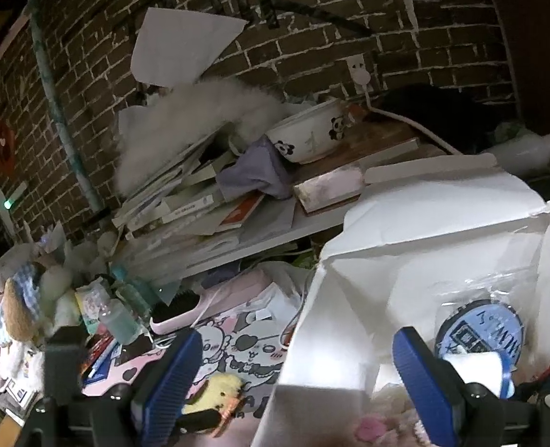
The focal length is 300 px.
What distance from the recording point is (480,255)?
141 mm

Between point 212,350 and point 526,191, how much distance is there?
1.206ft

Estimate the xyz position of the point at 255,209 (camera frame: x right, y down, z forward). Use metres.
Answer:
(-0.029, -0.021, 0.448)

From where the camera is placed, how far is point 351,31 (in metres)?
0.516

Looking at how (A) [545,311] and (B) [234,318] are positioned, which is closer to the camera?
(A) [545,311]

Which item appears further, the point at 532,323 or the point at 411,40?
the point at 411,40

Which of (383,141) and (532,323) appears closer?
(532,323)

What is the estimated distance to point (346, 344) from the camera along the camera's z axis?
16.6 cm

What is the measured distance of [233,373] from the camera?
299 mm

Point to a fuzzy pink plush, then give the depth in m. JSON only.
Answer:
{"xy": [386, 445], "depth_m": 0.090}

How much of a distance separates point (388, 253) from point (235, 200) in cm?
32.0

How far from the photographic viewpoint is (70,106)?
721 mm

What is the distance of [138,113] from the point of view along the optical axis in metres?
0.623

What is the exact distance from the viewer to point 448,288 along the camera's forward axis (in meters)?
0.158

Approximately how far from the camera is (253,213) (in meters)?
0.440

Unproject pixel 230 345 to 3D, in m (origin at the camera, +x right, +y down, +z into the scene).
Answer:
(-0.058, 0.151, 0.343)

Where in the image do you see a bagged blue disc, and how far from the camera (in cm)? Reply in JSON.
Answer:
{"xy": [482, 334], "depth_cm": 13.6}

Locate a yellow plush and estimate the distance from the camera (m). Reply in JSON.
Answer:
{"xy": [223, 389], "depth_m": 0.241}

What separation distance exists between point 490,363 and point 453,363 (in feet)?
0.063

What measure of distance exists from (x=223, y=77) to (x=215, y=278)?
0.388 m
